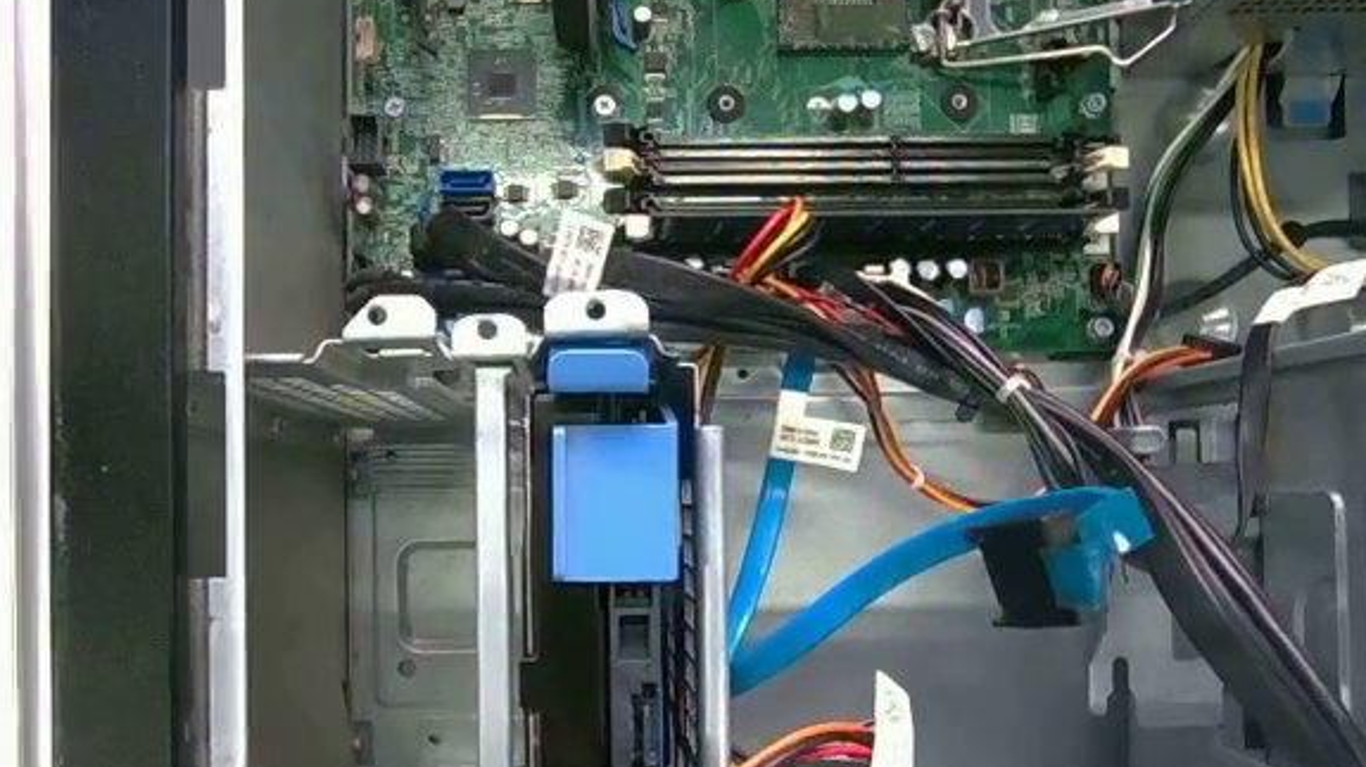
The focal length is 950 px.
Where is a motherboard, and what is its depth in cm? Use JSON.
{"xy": [661, 62], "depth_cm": 29.8}
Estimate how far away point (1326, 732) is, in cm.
18.2
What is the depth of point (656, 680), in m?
0.161
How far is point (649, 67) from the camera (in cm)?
29.8
